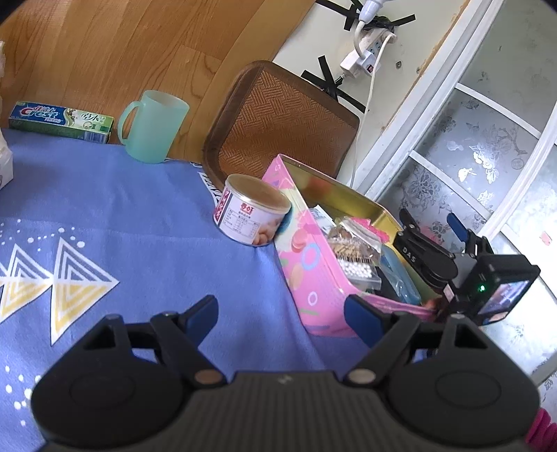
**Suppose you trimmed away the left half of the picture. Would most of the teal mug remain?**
no

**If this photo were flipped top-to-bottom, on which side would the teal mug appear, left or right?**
left

